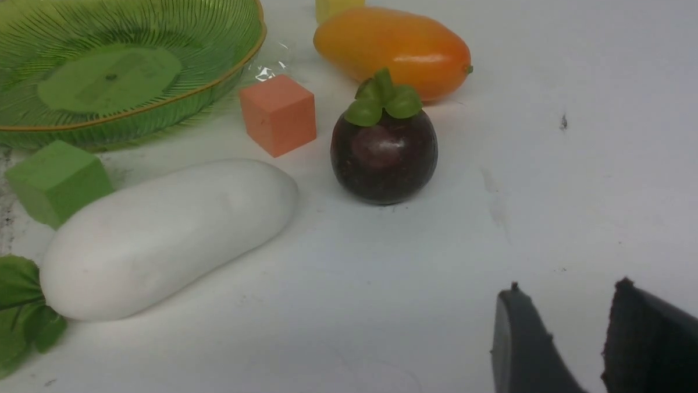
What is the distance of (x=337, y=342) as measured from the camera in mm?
247

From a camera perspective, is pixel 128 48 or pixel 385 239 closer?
pixel 385 239

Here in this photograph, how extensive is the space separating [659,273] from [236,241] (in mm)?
221

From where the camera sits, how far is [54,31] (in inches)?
17.80

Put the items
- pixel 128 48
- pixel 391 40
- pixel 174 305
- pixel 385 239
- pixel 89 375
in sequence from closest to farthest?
pixel 89 375 < pixel 174 305 < pixel 385 239 < pixel 391 40 < pixel 128 48

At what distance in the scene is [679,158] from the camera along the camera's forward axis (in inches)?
13.74

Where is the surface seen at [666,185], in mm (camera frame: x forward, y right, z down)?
(328, 200, -7)

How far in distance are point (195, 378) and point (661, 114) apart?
1.200ft

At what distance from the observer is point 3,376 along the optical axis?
0.773ft

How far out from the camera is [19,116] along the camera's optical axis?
1.259ft

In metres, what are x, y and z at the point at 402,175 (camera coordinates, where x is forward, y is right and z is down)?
(0.292, 0.030, -0.012)

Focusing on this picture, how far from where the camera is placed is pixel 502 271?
0.911 ft

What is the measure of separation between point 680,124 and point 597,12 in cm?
20.0

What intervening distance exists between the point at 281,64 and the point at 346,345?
0.913ft

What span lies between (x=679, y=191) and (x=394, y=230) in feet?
0.596

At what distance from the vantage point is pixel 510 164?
1.133ft

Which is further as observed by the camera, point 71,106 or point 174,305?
point 71,106

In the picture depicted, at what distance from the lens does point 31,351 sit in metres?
0.247

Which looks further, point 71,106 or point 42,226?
point 71,106

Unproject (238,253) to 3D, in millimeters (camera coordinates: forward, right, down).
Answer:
(271, -57, 29)

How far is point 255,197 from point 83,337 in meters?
0.103

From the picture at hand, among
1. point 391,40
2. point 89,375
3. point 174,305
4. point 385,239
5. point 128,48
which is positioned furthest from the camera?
point 128,48

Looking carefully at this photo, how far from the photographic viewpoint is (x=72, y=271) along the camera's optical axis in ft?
0.754
